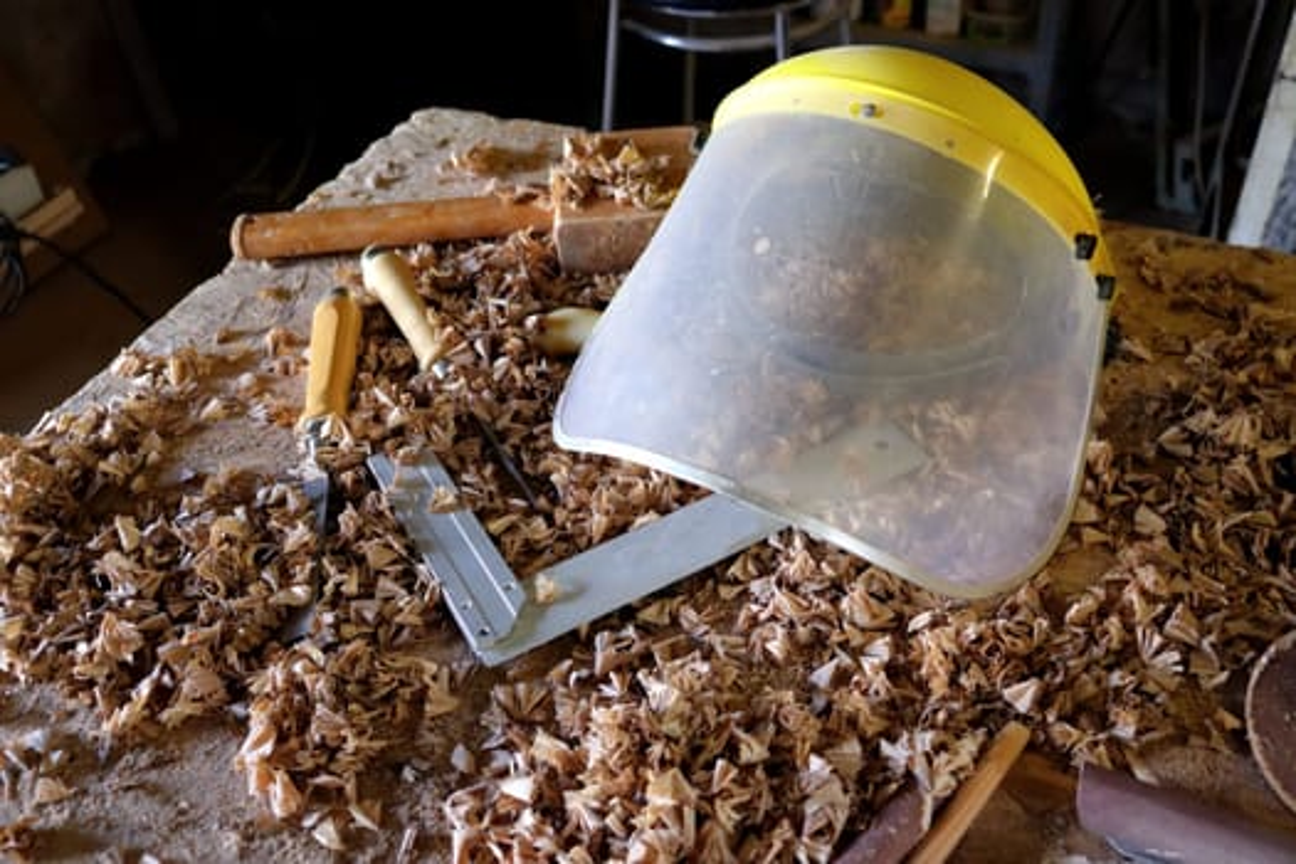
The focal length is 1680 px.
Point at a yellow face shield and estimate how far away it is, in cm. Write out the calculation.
Location: (867, 322)
Endpoints: (739, 90), (1015, 578)
Span in the image = sqrt((1015 - 739)^2 + (578 - 90)^2) = 561 px
Real span: about 31.5 cm
Distance from the camera = focal length * real span / span in the image = 1680 * 31.5 / 561 = 94.3 cm
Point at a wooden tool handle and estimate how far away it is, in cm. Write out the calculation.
Location: (381, 225)
Endpoints: (230, 238), (551, 213)
Span in the image = sqrt((551 - 230)^2 + (238 - 213)^2) = 322 px
Real span: about 23.6 cm
Distance from the camera = focal length * real span / span in the image = 1680 * 23.6 / 322 = 123.1 cm
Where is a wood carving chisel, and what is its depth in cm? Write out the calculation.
Location: (322, 423)
Endpoints: (299, 638), (339, 287)
Span in the image = sqrt((339 - 299)^2 + (638 - 287)^2) = 353 px
Real span: about 23.3 cm
Distance from the camera = focal length * real span / span in the image = 1680 * 23.3 / 353 = 110.9 cm
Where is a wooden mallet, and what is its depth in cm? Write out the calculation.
Location: (477, 220)
Endpoints: (230, 245), (680, 181)
Span in the image = sqrt((680 - 230)^2 + (245 - 181)^2) = 455 px
Real span: about 33.2 cm
Distance from the camera = focal length * real span / span in the image = 1680 * 33.2 / 455 = 122.6 cm
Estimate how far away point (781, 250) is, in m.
0.955
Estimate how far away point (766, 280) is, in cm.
95.7
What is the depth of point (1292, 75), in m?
1.488
